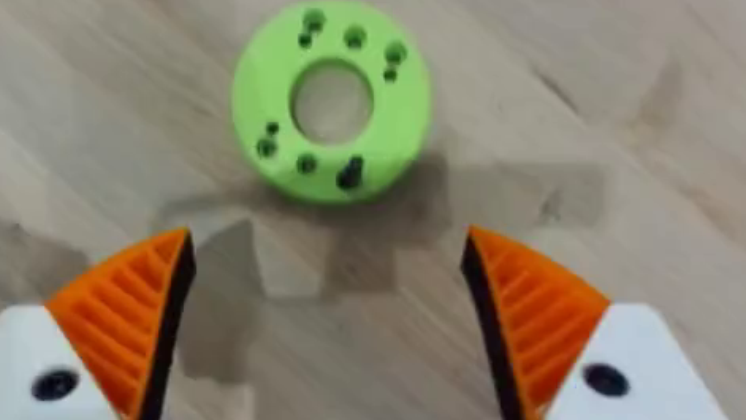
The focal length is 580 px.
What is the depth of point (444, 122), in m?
0.275
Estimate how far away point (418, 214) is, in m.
0.278
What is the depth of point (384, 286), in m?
0.280
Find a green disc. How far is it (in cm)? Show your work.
Location: (327, 30)
Edges: (331, 0), (331, 203)
Apparent size = 203 - 0 = 203 px
Actual size ≈ 8.9 cm
Depth = focal length × actual size / apparent size = 580 × 8.9 / 203 = 25.4 cm
